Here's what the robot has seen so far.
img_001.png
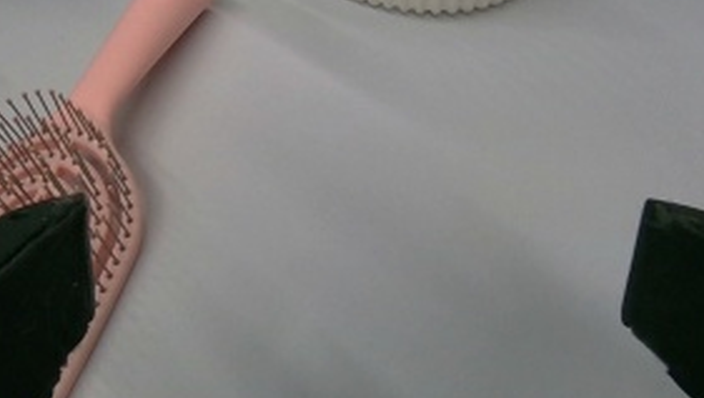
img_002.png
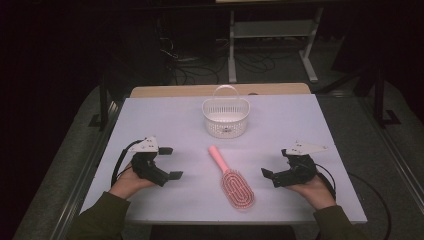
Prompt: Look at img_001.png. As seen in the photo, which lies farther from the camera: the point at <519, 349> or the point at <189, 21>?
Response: the point at <189, 21>

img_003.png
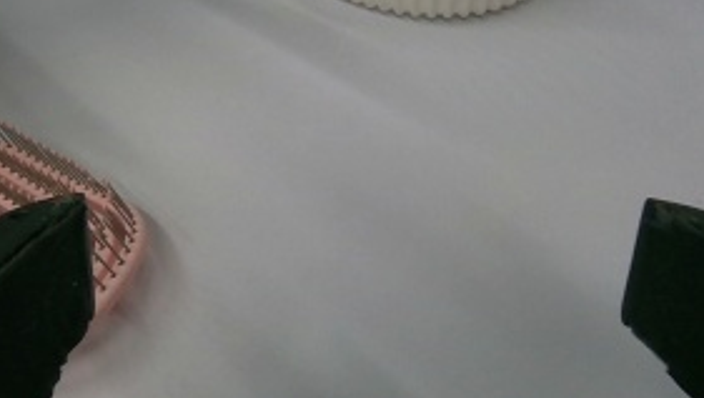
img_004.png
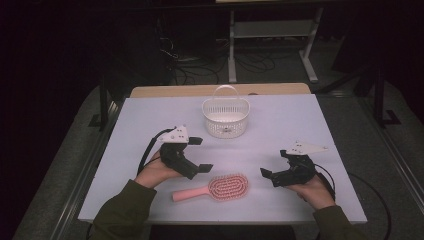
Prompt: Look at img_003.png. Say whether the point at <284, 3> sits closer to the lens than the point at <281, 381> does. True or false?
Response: false

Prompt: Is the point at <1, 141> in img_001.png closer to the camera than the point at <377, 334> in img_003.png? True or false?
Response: false

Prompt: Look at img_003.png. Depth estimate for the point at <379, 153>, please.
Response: 20.1 cm

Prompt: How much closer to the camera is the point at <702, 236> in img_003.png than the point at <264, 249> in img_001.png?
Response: 10.5 cm

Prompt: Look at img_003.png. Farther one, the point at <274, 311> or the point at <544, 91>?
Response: the point at <544, 91>

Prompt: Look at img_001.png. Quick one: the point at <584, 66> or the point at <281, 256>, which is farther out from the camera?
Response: the point at <584, 66>

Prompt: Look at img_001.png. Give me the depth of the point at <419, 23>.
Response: 24.4 cm

